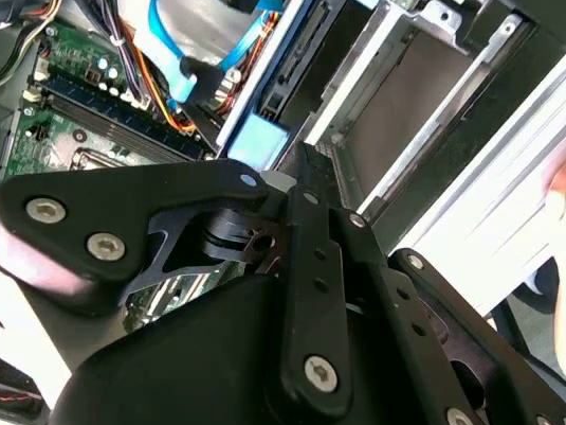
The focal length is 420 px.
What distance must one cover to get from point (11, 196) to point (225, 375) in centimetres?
4.7

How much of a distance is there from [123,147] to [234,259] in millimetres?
281

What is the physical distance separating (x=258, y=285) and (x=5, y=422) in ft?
1.062

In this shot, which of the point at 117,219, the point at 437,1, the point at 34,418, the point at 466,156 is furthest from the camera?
the point at 34,418

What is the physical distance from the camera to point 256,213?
11.6 centimetres

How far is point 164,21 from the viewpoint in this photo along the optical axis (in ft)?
1.047

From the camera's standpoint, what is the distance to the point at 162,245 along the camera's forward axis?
96mm

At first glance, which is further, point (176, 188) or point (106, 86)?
point (106, 86)

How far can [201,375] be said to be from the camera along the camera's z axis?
0.209 feet

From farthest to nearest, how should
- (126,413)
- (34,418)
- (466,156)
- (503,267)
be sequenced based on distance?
(503,267)
(34,418)
(466,156)
(126,413)

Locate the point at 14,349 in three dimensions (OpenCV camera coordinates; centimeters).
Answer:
(-4.7, 2.4, 7.2)

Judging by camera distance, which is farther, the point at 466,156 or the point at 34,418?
the point at 34,418

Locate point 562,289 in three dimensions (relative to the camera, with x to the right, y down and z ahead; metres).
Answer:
(0.294, 0.081, 0.444)

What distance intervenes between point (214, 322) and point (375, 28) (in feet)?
0.516

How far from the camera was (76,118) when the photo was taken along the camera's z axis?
0.336 meters

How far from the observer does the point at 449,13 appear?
17.1 centimetres

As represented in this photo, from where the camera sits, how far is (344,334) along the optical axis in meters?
0.075

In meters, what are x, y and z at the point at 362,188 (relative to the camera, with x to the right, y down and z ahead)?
(0.053, -0.016, 0.281)

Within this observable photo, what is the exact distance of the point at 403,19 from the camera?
0.313m

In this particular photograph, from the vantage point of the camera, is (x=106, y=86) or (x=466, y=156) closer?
(x=466, y=156)

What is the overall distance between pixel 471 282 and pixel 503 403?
0.409 metres

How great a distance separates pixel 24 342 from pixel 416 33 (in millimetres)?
318

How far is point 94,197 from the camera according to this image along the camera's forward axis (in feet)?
0.262
